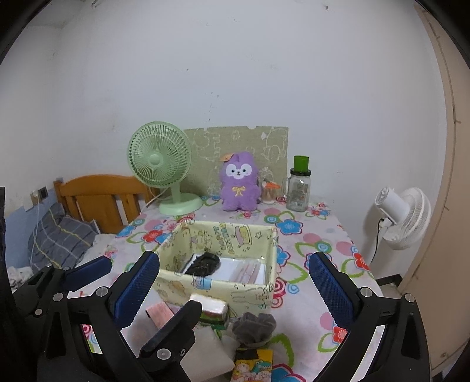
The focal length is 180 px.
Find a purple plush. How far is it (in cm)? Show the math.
Pixel: (240, 192)
Endpoints: (221, 181), (256, 181)
Span in pixels = 256 − 221 = 35 px
Real span ≈ 12.3 cm
Depth = focal length × real span / span in pixels = 180 × 12.3 / 35 = 63.3 cm
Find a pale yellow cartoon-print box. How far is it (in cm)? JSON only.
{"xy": [232, 240], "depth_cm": 36.2}
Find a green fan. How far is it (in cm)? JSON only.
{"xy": [159, 151], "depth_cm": 48.4}
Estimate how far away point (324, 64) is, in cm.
49.1
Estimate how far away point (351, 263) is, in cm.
34.0
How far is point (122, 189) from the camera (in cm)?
77.0
